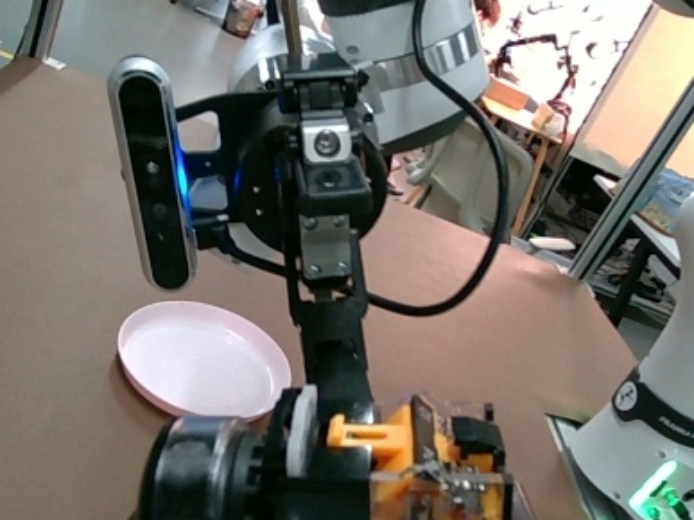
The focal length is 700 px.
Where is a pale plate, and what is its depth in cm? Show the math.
Location: (198, 359)
Opposite edges: (120, 356), (287, 361)
Apparent size = sqrt((287 - 120)^2 + (361 - 356)^2) = 167 px
Physical size: about 17.9 cm
Depth = focal length * physical size / apparent size = 700 * 17.9 / 167 = 75.0 cm
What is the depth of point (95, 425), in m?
0.613
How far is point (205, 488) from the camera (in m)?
0.120
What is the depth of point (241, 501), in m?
0.123
